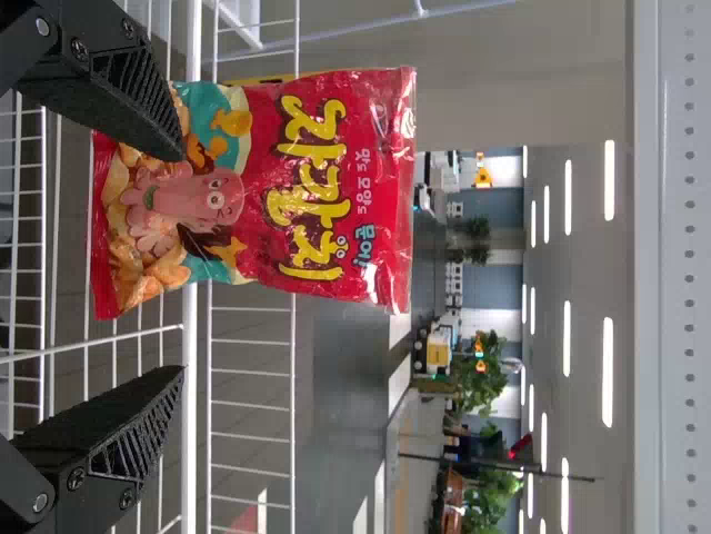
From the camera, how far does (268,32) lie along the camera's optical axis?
1.455 m

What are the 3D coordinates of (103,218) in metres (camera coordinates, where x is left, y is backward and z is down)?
(0.163, -0.282, -0.029)

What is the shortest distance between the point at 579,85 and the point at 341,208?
135.7 cm

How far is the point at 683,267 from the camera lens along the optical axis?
0.283 metres

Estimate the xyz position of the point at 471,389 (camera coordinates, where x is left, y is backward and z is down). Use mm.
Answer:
(-2158, -8040, 2348)

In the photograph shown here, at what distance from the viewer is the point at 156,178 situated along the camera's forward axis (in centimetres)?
27.3

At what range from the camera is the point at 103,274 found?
28.9cm

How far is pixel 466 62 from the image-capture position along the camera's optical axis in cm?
131.5

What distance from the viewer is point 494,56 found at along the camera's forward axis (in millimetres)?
1289

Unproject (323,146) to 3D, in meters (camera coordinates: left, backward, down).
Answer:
(0.020, -0.281, -0.075)

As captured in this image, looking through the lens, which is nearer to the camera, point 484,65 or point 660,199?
point 660,199

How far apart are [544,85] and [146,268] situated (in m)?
1.378

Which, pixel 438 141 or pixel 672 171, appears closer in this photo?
pixel 672 171

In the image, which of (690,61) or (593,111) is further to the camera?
(593,111)

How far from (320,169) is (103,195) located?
14.0 centimetres

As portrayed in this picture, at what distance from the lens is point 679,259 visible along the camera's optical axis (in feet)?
0.930

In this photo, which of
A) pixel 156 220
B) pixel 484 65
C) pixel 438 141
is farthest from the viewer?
pixel 438 141

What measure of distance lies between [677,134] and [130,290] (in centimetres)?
37.7

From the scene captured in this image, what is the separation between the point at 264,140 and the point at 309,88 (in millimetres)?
50

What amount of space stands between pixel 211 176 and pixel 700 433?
1.163ft

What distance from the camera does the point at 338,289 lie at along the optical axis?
0.999ft

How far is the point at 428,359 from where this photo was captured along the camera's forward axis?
26.412ft

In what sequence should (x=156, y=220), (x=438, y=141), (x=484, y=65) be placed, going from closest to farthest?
(x=156, y=220)
(x=484, y=65)
(x=438, y=141)
